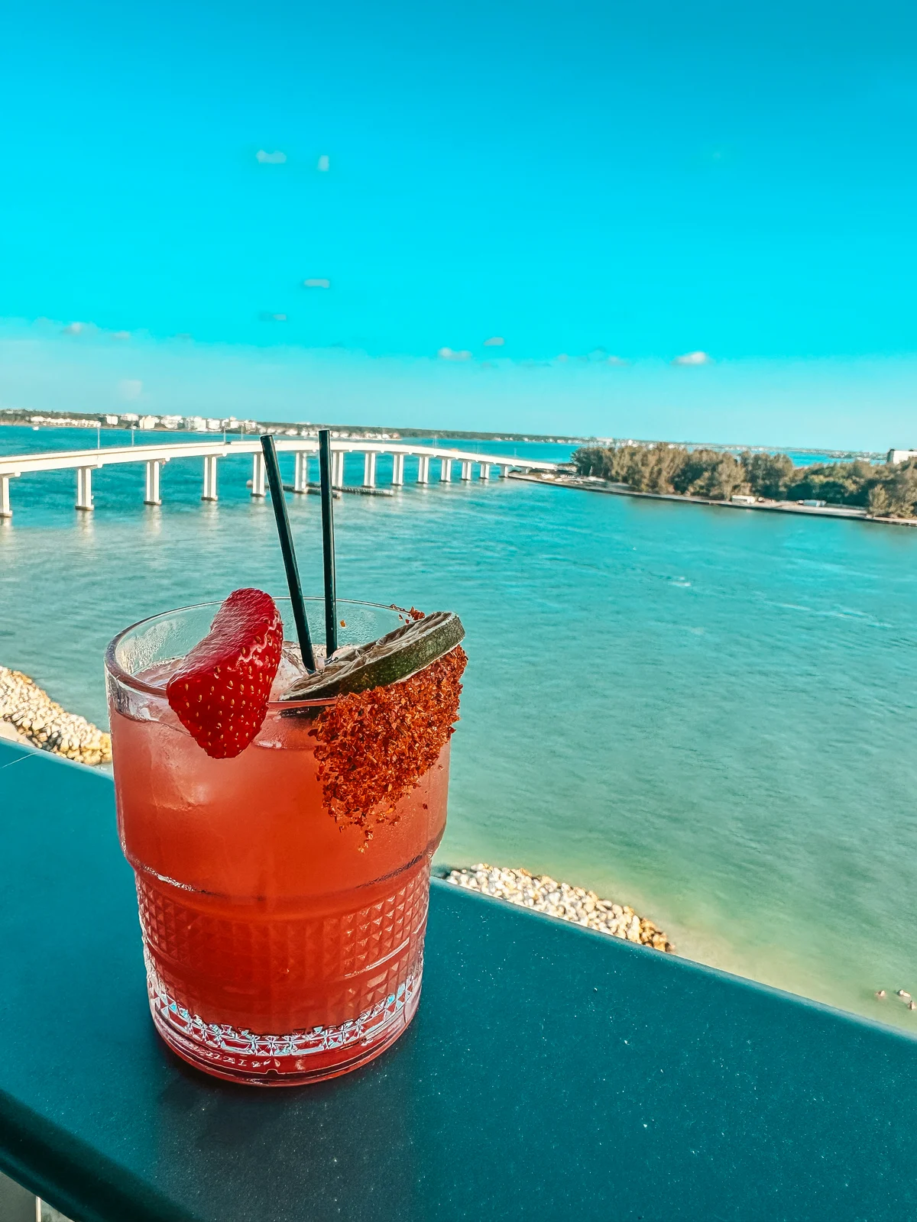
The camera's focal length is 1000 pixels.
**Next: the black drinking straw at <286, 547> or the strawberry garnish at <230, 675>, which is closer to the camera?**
the strawberry garnish

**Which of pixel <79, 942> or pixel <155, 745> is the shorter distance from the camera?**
pixel <155, 745>

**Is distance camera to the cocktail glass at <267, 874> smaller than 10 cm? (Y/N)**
N

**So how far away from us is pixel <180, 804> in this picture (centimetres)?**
approx. 24.9 cm

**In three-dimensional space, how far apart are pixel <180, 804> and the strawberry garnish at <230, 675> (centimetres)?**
approx. 5.0 cm

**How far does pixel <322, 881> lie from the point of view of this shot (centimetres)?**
approx. 25.0 cm

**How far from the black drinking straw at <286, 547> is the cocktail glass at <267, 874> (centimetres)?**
approx. 8.2 cm

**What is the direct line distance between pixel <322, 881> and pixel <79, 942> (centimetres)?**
approx. 11.4 cm

